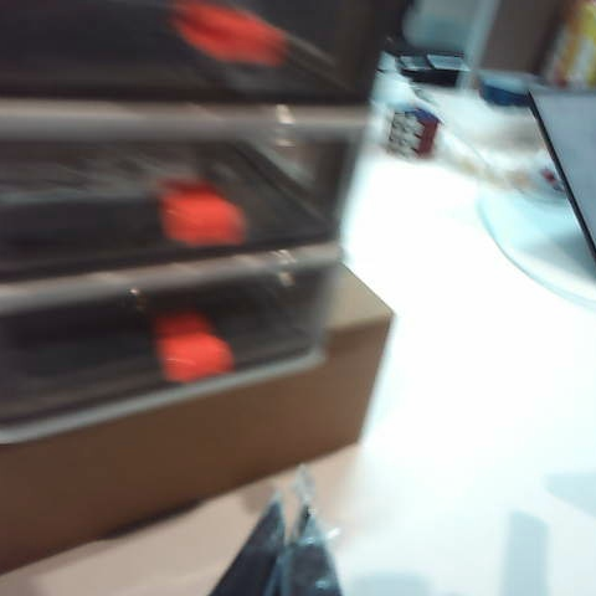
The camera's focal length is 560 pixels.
1. Please estimate the fingertips' distance from the drawer @ 41,371. In centimeters, please.
13 cm
